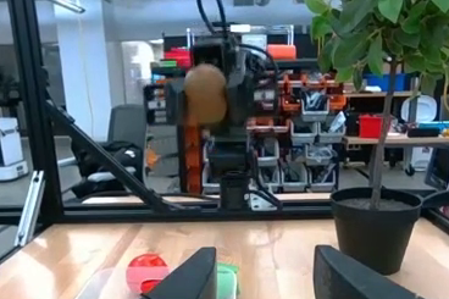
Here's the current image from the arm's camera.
### When swapping the brown kiwi and the potted plant, which object travels toward the right of the frame: the brown kiwi or the potted plant?
The brown kiwi

### If the brown kiwi slid a bit leftward in the camera's view, would the room between it and the gripper become larger or smaller?
Larger

### Of the two upright gridlines in a rule-of-thirds overlay, which one, right or left, is more distant from the potted plant?
Left

